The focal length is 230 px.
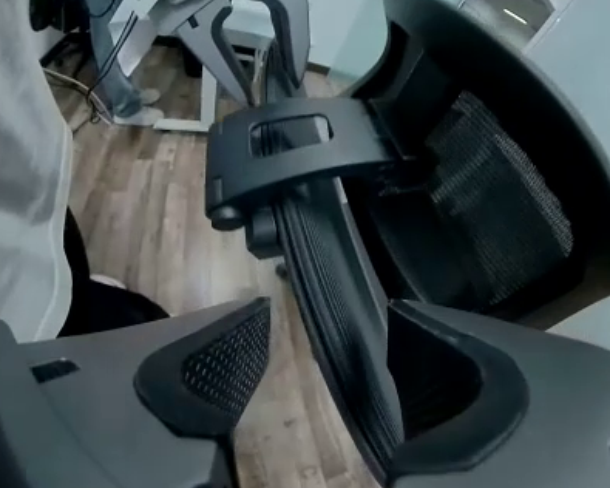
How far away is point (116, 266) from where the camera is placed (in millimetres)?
769

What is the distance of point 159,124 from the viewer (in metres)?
0.968

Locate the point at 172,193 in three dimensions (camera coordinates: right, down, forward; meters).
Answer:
(-0.573, -0.191, 0.922)

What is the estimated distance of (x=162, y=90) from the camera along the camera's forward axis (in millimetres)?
1075

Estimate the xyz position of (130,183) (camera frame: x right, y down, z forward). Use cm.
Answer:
(-76.4, -22.3, 87.1)

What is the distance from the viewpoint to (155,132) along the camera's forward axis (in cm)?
97.7

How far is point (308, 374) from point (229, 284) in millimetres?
442

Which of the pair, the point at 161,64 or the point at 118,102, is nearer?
the point at 118,102

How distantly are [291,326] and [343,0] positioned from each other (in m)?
2.035

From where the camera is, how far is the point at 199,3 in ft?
0.353

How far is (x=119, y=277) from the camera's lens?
76.4 centimetres

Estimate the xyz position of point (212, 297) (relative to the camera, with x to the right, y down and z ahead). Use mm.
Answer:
(-338, 204, 857)

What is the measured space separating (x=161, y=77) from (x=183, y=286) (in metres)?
1.274

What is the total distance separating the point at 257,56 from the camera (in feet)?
4.038

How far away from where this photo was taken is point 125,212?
834 mm

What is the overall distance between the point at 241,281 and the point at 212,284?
0.110 m

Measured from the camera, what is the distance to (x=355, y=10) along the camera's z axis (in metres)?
1.124

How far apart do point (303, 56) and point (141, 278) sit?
0.916 m

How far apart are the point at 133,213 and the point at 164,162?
0.277 m
